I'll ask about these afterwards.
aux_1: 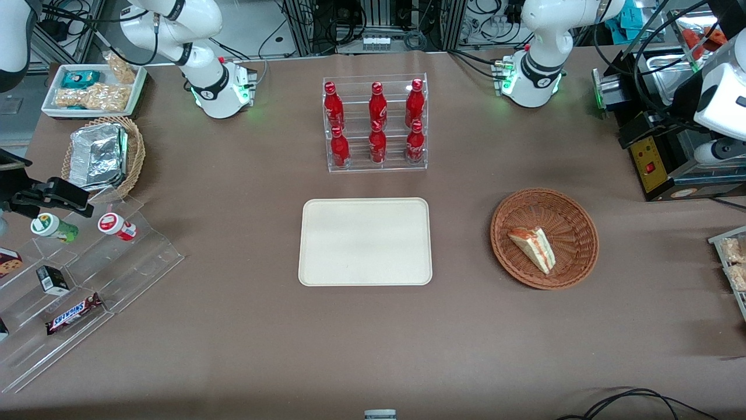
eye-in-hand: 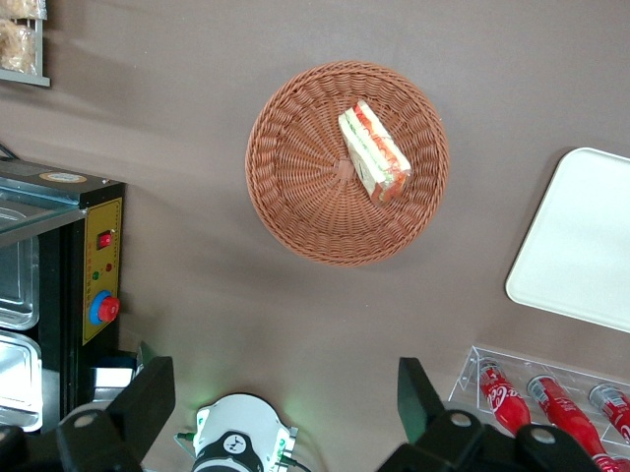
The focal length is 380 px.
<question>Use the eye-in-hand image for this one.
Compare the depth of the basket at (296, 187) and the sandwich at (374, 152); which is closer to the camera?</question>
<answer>the sandwich</answer>
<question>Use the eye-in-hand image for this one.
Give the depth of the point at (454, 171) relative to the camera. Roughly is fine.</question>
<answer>596 millimetres</answer>
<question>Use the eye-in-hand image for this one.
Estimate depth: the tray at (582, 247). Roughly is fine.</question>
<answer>614 millimetres</answer>
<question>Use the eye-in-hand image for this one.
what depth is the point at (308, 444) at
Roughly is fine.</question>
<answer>772 millimetres</answer>
